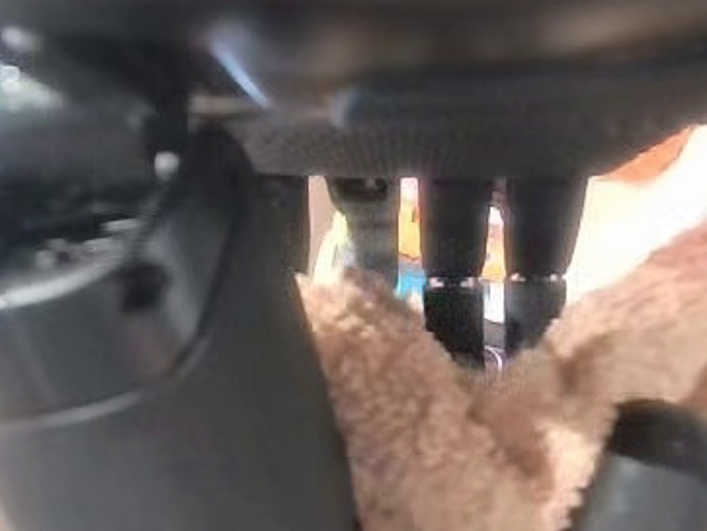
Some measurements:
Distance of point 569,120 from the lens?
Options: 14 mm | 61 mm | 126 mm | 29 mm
61 mm
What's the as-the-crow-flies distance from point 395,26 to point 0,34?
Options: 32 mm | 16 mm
32 mm
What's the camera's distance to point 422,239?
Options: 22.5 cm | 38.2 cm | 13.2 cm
13.2 cm
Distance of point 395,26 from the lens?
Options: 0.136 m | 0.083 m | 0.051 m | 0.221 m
0.051 m
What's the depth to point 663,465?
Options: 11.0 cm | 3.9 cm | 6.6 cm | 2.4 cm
6.6 cm
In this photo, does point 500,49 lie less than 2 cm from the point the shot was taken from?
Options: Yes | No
No
